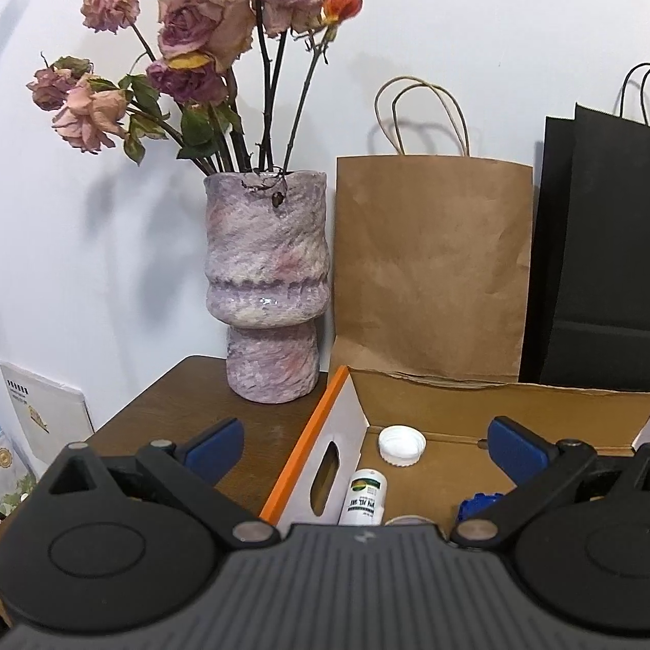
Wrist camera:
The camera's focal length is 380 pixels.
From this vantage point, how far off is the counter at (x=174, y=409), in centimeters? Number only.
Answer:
38.1
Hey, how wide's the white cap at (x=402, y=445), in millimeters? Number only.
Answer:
43
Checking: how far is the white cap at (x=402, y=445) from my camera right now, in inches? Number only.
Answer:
12.8
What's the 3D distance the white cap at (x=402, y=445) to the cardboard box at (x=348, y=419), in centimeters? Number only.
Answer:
5.3
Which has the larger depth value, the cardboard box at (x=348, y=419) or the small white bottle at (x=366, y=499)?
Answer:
cardboard box
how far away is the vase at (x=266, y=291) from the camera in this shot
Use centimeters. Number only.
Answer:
35.1
